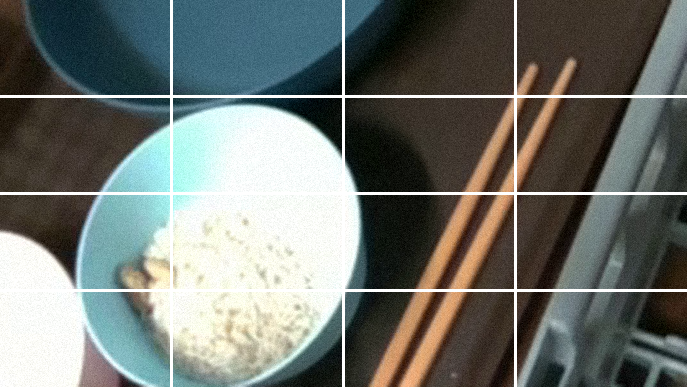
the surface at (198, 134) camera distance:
35.9 cm.
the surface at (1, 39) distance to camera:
48.3 cm.
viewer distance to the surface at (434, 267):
34.0 cm.
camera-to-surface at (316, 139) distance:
33.3 cm.
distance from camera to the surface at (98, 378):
33.7 cm.
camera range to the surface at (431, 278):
33.9 cm.
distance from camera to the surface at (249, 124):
35.1 cm.
